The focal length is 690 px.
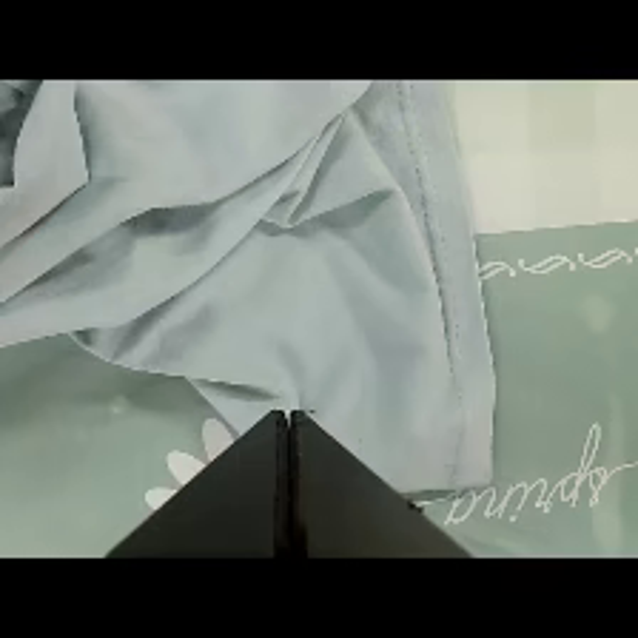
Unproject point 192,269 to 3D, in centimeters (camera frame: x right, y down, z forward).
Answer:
(-4.8, -2.8, 31.1)

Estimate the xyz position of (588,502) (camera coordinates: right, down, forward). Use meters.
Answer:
(0.157, 0.093, 0.369)

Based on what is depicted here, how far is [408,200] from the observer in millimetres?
336

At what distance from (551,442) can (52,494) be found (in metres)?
0.250

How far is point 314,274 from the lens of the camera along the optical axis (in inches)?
12.85

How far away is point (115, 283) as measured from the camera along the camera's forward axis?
30.2 centimetres

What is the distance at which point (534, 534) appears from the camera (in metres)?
0.361

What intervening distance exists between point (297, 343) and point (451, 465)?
0.103 m

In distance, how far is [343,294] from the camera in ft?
1.083

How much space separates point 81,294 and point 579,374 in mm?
256

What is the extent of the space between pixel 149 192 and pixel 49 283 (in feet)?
0.192

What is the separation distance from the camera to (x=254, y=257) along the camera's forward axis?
31.9 centimetres

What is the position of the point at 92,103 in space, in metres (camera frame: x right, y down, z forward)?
(-0.084, -0.092, 0.279)

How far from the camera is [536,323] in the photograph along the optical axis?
35.6 centimetres

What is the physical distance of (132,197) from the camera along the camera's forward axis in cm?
29.6

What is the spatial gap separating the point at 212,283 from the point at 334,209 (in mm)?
68

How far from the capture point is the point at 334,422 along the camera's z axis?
333 millimetres

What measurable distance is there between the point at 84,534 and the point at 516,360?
22.9 cm
